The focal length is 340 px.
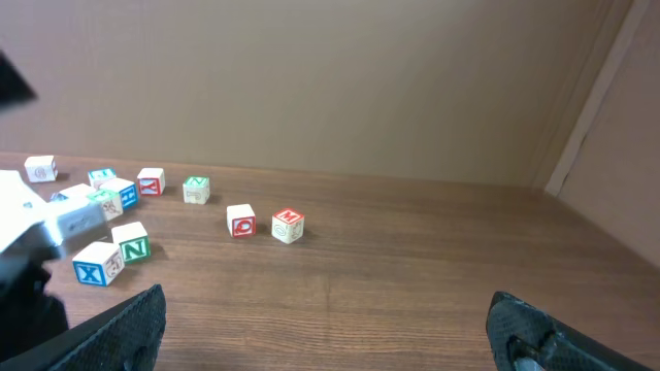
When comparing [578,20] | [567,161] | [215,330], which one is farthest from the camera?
[567,161]

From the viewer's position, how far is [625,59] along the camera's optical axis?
56.6cm

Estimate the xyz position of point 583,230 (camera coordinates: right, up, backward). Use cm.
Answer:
(42.9, -7.7, -55.4)

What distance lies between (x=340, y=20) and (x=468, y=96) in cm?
26.4

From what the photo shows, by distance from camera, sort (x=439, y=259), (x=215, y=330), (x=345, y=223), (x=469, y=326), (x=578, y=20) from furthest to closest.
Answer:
(x=578, y=20) > (x=345, y=223) > (x=439, y=259) > (x=469, y=326) > (x=215, y=330)

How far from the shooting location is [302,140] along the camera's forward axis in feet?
2.01

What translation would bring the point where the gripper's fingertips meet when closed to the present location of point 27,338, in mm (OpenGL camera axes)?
(-125, -30, -44)

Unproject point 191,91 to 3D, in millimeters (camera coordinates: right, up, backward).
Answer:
(-227, 156, -557)

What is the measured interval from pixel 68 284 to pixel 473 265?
0.46m

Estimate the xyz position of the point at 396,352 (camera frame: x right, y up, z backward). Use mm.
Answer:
(63, -152, -299)

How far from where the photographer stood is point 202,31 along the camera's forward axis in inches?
20.43

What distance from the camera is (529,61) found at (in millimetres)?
579

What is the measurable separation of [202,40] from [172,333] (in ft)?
1.42

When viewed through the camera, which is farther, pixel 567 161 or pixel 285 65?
pixel 567 161

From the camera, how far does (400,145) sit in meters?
0.63

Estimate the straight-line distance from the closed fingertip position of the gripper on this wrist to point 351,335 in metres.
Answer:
0.24

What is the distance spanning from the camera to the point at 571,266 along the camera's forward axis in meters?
0.45

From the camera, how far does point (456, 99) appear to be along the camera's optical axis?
60.0 centimetres

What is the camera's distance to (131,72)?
1.760 feet

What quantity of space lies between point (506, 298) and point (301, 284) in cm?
29.7

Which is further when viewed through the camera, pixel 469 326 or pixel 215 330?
pixel 469 326

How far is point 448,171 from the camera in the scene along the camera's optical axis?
66.4 cm

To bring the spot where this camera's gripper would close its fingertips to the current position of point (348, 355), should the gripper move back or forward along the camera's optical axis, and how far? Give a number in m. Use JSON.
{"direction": "forward", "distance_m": 0.196}

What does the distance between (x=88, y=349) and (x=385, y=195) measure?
540 millimetres

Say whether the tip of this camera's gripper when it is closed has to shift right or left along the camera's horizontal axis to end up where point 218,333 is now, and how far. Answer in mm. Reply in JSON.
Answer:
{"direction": "left", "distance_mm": 96}

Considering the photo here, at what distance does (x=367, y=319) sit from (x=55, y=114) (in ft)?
1.97
